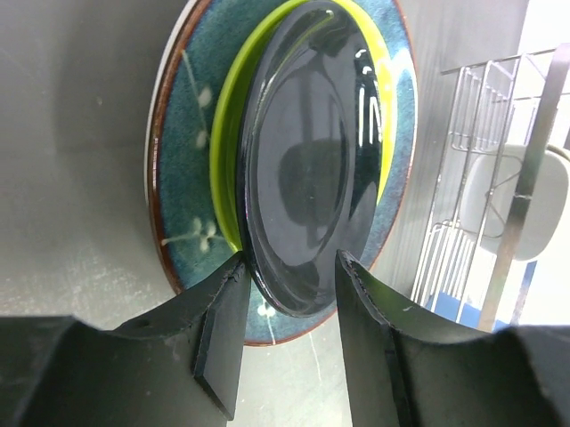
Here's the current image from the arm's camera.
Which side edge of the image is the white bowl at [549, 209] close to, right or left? right
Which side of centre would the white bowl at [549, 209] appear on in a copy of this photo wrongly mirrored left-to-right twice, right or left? right
